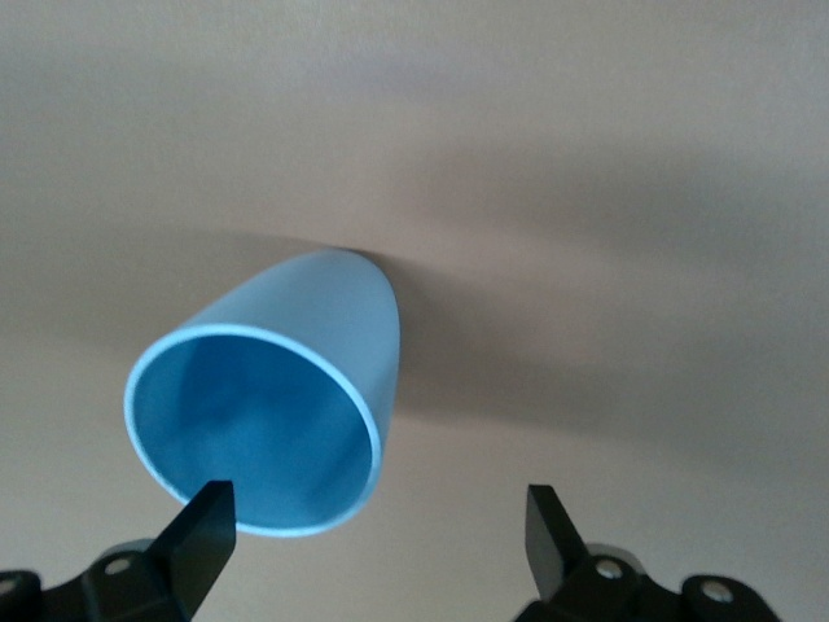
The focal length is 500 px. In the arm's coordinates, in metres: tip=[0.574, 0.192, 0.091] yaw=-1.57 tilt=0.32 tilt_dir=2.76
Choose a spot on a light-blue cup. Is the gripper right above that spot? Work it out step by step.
Light-blue cup: pixel (266, 394)
Going straight down, the gripper lands at: (416, 359)
Offset right in the image ≈ -0.059 m
Offset up in the image ≈ 0.004 m
Image right, in the arm's axes = (cos(yaw), sin(yaw)) = (cos(-1.57), sin(-1.57)) = (0.001, -1.000)
Image up, in the arm's axes = (-sin(yaw), cos(yaw)) = (1.000, 0.001)
Move = offset right * image right + offset up * image up = -0.059 * (0.001, -1.000) + 0.004 * (1.000, 0.001) = (0.004, 0.059) m
Goal = tip + move = (0.574, 0.192) + (0.004, 0.059) = (0.578, 0.251) m
Length of the move = sqrt(0.004^2 + 0.059^2) = 0.059 m
Lined up (within 0.02 m)? 0.059 >= 0.02, so no
